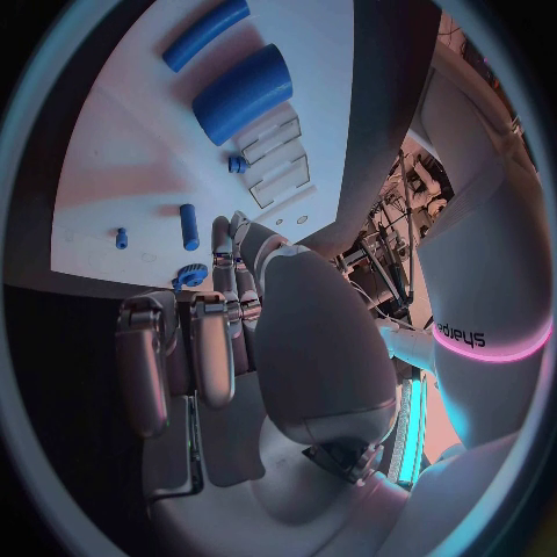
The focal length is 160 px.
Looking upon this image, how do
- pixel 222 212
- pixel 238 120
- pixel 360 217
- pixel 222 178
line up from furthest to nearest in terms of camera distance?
pixel 360 217 → pixel 222 212 → pixel 222 178 → pixel 238 120

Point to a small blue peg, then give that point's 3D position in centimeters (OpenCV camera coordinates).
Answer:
(189, 228), at (-8.0, -3.8, 13.2)

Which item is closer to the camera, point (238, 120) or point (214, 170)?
point (238, 120)

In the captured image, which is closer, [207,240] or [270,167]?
[270,167]

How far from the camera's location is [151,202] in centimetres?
11.4

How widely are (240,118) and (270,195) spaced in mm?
94

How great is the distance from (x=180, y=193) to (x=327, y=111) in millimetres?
157

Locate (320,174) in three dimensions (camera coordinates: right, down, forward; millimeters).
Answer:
(65, -116, 194)

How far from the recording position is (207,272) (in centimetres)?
29.1

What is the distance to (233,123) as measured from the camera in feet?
0.25

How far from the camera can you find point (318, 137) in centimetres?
13.9

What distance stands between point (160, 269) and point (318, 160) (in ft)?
0.91

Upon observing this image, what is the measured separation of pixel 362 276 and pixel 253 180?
1535 mm

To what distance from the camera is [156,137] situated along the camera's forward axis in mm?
76

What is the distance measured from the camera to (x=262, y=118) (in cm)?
10.2

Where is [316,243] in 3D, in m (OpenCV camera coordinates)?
(0.120, -0.083, 0.436)

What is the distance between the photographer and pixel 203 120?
2.67 inches

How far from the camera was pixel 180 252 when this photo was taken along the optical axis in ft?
0.71
